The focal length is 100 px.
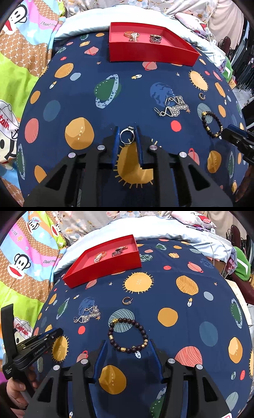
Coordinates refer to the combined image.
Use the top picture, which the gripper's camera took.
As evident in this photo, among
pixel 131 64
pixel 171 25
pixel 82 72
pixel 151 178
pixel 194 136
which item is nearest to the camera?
pixel 151 178

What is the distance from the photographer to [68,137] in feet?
0.38

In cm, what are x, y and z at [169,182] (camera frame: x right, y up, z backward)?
(2.5, -4.7, -4.0)

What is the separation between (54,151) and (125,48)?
0.731 feet

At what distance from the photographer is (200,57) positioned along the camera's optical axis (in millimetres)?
294

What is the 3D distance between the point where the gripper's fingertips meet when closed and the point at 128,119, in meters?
0.01

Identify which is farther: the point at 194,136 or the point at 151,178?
the point at 194,136

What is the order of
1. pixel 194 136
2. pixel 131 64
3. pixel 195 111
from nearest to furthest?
pixel 194 136
pixel 195 111
pixel 131 64

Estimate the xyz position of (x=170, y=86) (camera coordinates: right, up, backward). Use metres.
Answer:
(0.085, 0.033, -0.179)

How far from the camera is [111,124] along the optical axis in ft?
0.44

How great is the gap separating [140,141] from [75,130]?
0.09m

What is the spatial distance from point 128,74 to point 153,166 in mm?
162

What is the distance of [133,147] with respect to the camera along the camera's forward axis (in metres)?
0.12

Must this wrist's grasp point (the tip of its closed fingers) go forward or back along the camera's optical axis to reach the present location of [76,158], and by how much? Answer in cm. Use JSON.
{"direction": "back", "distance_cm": 6.8}

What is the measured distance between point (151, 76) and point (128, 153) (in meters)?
0.15

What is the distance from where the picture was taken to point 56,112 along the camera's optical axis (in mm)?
134

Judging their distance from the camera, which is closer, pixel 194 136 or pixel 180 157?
pixel 180 157

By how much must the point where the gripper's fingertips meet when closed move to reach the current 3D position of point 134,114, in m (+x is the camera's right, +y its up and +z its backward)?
(0.010, 0.018, -0.013)

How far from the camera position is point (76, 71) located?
0.609 ft

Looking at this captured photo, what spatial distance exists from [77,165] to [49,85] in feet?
0.62

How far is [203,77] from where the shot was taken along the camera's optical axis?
0.698 feet

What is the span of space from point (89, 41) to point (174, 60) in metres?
0.28

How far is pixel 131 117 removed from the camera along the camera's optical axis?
14.1cm

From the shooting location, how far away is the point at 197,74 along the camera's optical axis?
214 mm

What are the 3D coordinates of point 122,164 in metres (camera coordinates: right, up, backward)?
(-0.006, -0.076, -0.106)

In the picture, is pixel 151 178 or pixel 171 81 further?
pixel 171 81

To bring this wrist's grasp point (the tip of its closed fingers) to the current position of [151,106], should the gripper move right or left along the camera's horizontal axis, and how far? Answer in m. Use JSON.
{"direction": "right", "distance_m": 0.039}
